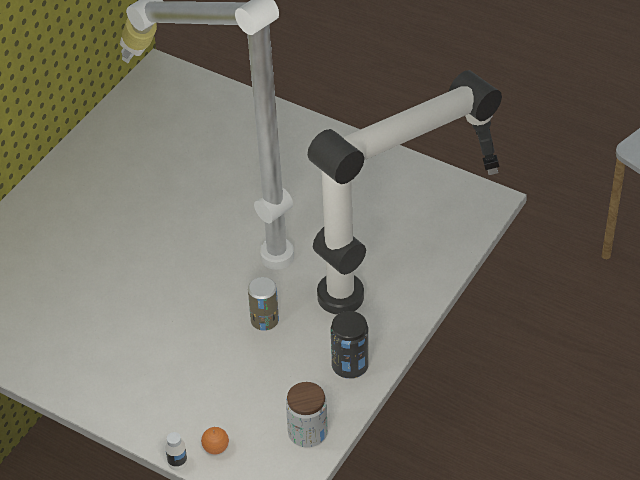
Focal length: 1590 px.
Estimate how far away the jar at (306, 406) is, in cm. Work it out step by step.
Physical span: about 14.5 cm
Endpoints: (305, 382), (308, 446)
Span in the image = sqrt((308 - 305)^2 + (446 - 382)^2) = 64 px
Depth = focal length * physical span / span in the image = 1590 * 14.5 / 64 = 360.2 cm
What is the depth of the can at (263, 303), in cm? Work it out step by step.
Physical span: about 6.4 cm
Endpoints: (249, 305), (277, 302)
Span in the image = sqrt((277 - 249)^2 + (305 - 302)^2) = 28 px
Depth = focal length * physical span / span in the image = 1590 * 6.4 / 28 = 363.4 cm
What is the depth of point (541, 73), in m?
5.54
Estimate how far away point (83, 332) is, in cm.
370.2
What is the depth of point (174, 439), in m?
3.38
